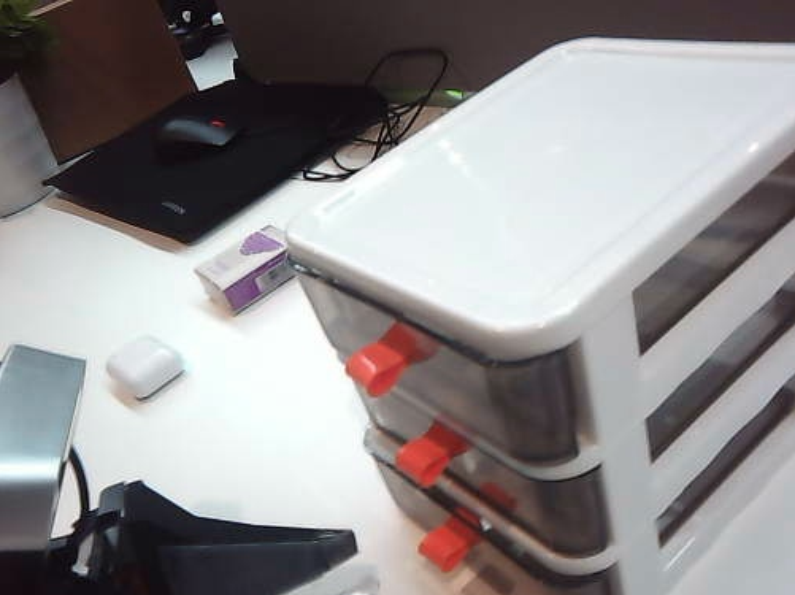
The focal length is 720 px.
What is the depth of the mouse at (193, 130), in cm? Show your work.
True size ≈ 8.9 cm
Opposite edges: (159, 130), (237, 132)
Size in pixels = √((237 - 159)² + (132 - 130)²) = 78 px
Distance from the camera = focal length × true size / size in pixels = 720 × 8.9 / 78 = 82.2 cm
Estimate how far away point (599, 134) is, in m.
0.26
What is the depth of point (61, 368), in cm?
20.9
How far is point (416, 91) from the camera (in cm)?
73.9
